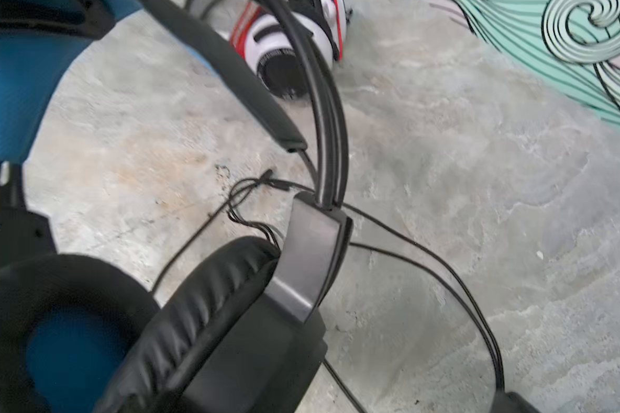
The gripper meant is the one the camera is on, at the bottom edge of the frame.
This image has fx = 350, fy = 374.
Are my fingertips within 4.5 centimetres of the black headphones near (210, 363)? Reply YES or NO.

YES

